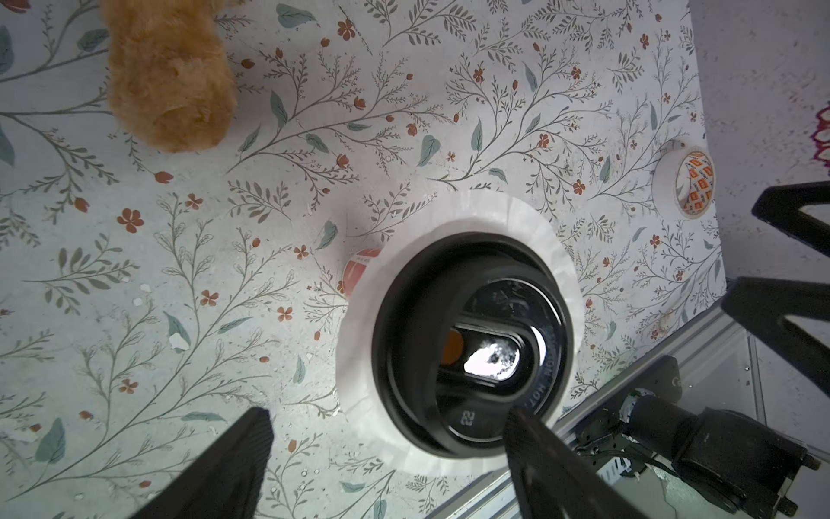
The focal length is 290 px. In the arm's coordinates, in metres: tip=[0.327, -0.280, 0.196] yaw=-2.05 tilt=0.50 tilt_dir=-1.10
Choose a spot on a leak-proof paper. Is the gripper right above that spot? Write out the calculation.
Leak-proof paper: at (359, 359)
Where the gripper would land: (379, 391)
Error right in the picture ≈ -0.007 m
Error up in the picture ≈ 0.012 m
Picture right, in the arm's axes = (cos(yaw), sin(yaw)) = (cos(-2.05), sin(-2.05)) = (-0.461, -0.887)
Picture up, in the arm's axes = (-sin(yaw), cos(yaw)) = (0.887, -0.461)
Move = error right × picture right + error up × picture up = -0.007 × (-0.461, -0.887) + 0.012 × (0.887, -0.461) = (0.014, 0.001) m
Target = tip + move = (0.327, -0.280) + (0.014, 0.001) = (0.341, -0.279) m
Distance to move = √(0.014² + 0.001²) = 0.014 m
Lined up (within 0.02 m)? 0.014 < 0.02, so yes
